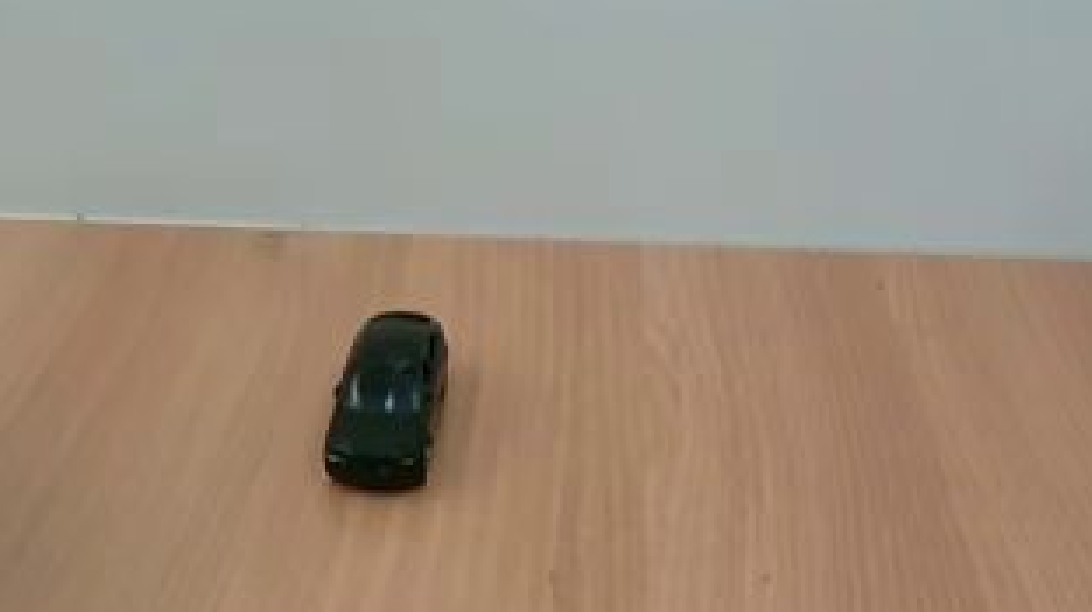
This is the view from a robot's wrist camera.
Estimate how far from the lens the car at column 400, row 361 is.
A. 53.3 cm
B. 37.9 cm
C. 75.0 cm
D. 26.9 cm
B
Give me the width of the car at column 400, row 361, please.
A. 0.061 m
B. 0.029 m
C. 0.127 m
B
